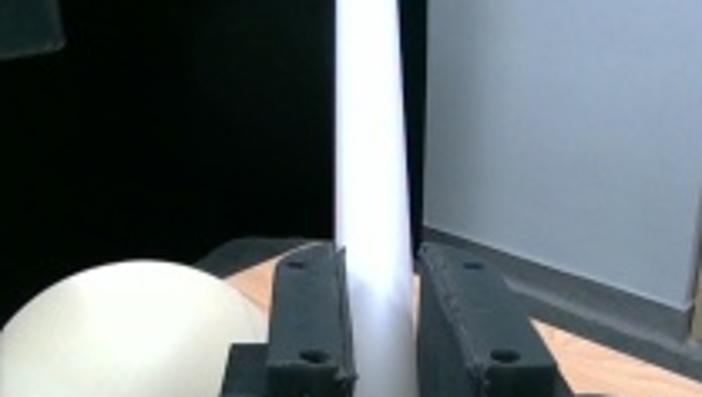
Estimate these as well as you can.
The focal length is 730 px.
Q1. So how far away from us is the spot at pixel 612,314 in this picture? Reply in plain English.
A1. I'd estimate 1.75 m.

Q2. Figure out the depth difference between the spot at pixel 522,45 and the closer spot at pixel 8,15
Reply in plain English.
A2. Approximately 1.49 m.

Q3. What distance separates the spot at pixel 293,142 from the camera? Reply in plain English.
A3. About 1.87 m.

Q4. Depth of the spot at pixel 589,287 from the viewer? Reply in plain English.
A4. I'd say 1.79 m.

Q5. What's the z-distance of the spot at pixel 481,176 from the camera? Reply in plain English.
A5. 1.93 m, roughly.

Q6. What's the camera's distance to the spot at pixel 418,112? Reply in plain English.
A6. Close to 1.80 m.

